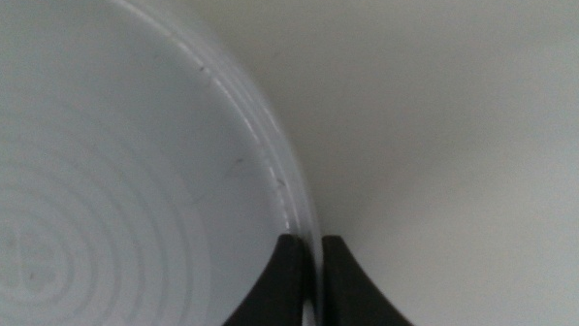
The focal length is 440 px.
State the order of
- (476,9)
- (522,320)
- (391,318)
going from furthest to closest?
(522,320), (476,9), (391,318)

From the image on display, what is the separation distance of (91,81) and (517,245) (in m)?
0.158

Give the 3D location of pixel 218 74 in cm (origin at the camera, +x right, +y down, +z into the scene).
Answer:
(-2.1, -2.6, 12.9)

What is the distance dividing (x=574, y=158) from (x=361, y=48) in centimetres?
6.8

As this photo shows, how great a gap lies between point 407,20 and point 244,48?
0.044 m

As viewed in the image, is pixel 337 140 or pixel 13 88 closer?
pixel 337 140

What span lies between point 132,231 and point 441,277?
11.6 centimetres

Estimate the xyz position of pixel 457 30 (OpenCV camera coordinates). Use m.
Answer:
(0.044, -0.035, 0.116)

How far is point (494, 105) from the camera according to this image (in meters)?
0.122

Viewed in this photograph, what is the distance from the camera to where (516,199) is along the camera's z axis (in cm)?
13.0

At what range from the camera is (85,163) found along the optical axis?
0.180 m

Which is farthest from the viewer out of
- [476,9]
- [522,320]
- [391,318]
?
[522,320]

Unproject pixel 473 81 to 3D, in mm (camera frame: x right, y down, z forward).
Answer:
(50, -22, 120)

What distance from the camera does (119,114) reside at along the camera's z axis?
162mm

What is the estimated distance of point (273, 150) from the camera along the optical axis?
0.433ft

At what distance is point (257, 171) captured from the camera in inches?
5.22

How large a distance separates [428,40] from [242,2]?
1.99 inches

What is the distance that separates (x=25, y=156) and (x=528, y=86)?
0.609ft

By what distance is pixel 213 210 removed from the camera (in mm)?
141

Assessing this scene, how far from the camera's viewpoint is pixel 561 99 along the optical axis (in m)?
0.120

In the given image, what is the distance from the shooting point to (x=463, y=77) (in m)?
0.120

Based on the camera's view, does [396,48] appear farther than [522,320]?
No
